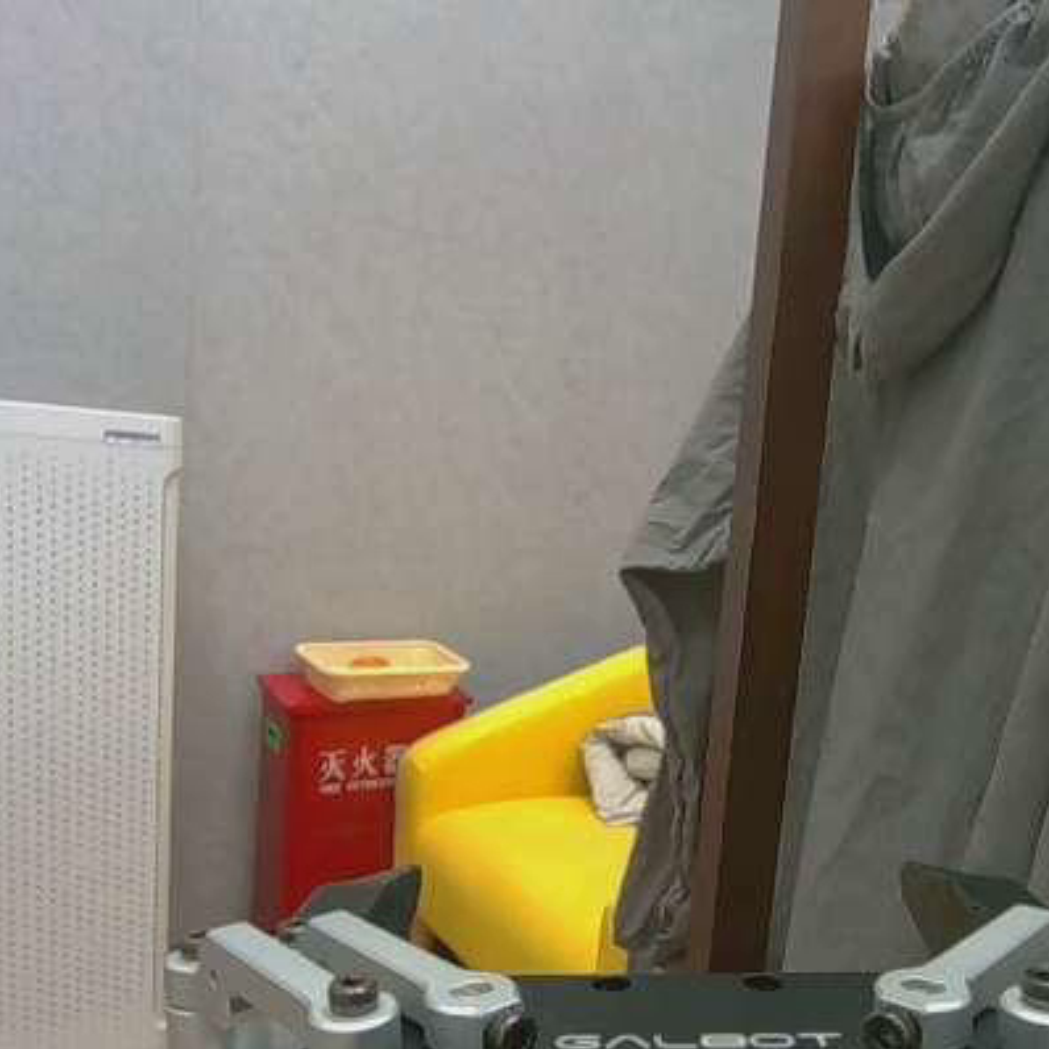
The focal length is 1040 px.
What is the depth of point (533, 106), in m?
2.043
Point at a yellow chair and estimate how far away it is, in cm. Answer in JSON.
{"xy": [515, 857], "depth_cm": 175.0}
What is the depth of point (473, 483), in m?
2.128
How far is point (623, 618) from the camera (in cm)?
235.8
